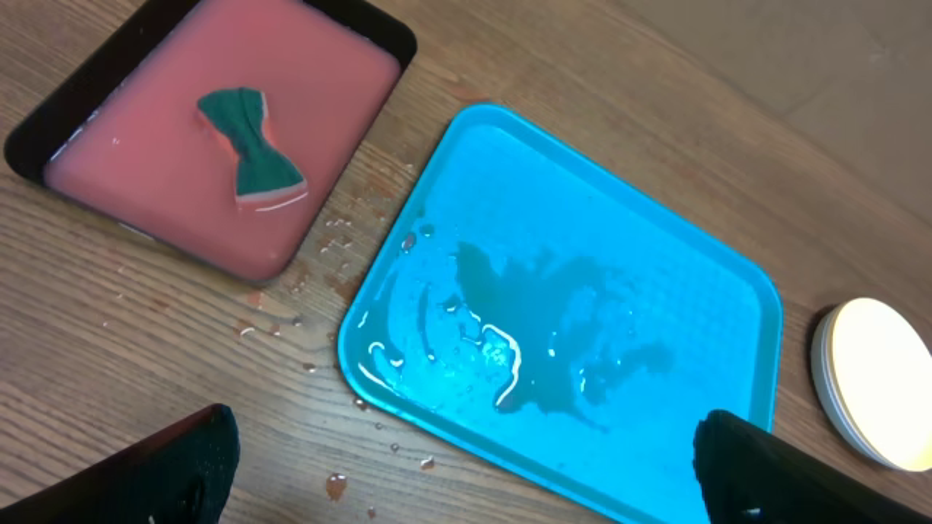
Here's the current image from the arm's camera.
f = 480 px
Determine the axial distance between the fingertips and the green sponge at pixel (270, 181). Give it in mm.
282 millimetres
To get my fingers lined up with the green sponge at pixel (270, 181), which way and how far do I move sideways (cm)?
15.2 centimetres left
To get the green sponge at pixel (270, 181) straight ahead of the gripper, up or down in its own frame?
down
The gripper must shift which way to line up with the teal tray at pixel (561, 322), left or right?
right
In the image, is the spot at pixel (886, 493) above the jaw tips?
no
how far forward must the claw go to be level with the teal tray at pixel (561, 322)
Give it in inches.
11.5 inches
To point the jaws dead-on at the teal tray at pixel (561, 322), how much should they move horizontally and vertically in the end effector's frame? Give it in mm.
85 millimetres right; 165 millimetres down
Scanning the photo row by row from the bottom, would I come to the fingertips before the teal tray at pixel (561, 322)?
yes
